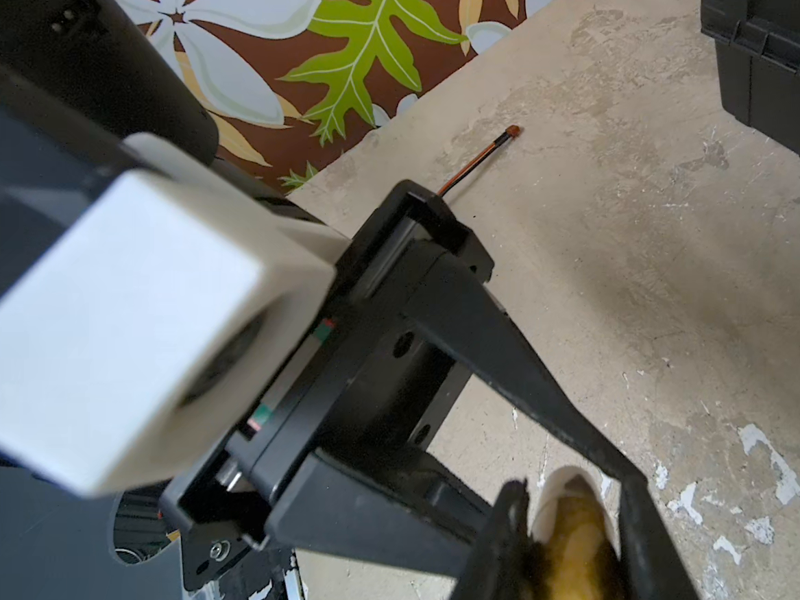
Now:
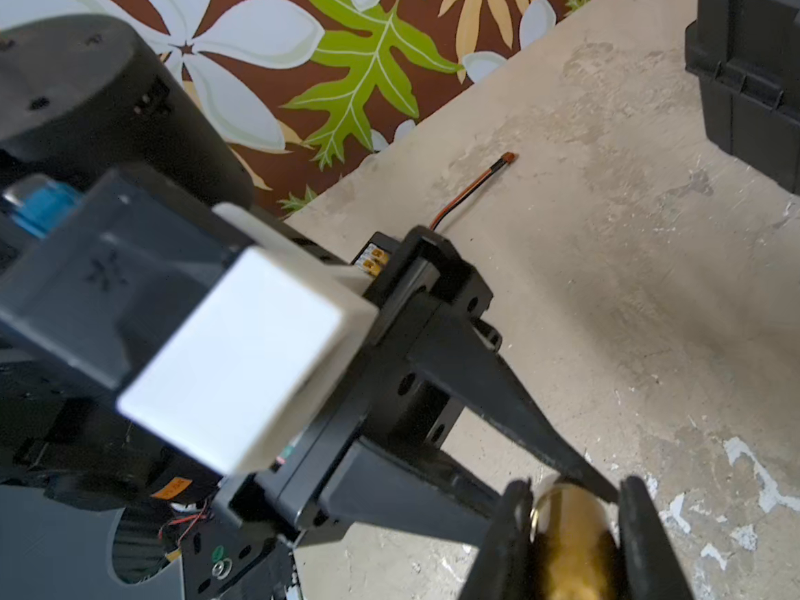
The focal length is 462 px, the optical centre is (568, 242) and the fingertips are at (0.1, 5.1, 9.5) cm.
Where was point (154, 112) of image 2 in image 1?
[80, 32]
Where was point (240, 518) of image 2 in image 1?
[190, 519]
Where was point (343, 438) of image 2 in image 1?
[305, 428]
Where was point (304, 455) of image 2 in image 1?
[266, 444]
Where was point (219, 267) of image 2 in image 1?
[81, 198]
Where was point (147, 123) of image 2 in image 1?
[73, 48]
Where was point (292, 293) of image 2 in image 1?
[189, 236]
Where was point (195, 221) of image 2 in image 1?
[52, 133]
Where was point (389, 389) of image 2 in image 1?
[380, 355]
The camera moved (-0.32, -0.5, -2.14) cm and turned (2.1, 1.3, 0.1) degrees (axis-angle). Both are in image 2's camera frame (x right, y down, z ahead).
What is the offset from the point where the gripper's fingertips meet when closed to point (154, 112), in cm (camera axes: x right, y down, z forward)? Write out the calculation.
Match in image 1: (80, 32)
Lens distortion: small
Without the rotation = (80, 32) rotated by (-2.1, -1.3, -0.1) degrees = (65, 48)
Disparity in x = 65 - 154 = -89 px
Pixels from centre = 65 - 568 = -503 px
Depth = (focal length · move right - pixels from centre · move ahead) / disparity = (462 · (-0.32) - (-503) · (-2.14)) / (-89) = (-147.84 - 1076.42) / (-89) = -1224.26 / (-89) = 13.8 cm
Right of the camera ≈ -12.4 cm
Down from the camera ≈ -3.6 cm
Offset = (right, down, depth) - fingertips = (-12.4, -3.6, 13.8) - (0.1, 5.1, 9.5) = (-12.5, -8.7, 4.3) cm
Between the fingers? no
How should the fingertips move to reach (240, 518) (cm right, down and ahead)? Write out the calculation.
Match in image 1: (190, 519)
Lens distortion: small
Without the rotation = (190, 519) rotated by (-2.1, -1.3, -0.1) degrees = (163, 549)
Disparity in x = 163 - 240 = -77 px
Pixels from centre = 163 - 568 = -405 px
Depth = (focal length · move right - pixels from centre · move ahead) / disparity = (462 · (-0.32) - (-405) · (-2.14)) / (-77) = (-147.84 - 866.7) / (-77) = -1014.54 / (-77) = 13.2 cm
Right of the camera ≈ -9.4 cm
Down from the camera ≈ 7.4 cm
Offset = (right, down, depth) - fingertips = (-9.4, 7.4, 13.2) - (0.1, 5.1, 9.5) = (-9.5, 2.3, 3.7) cm
Between the fingers? no
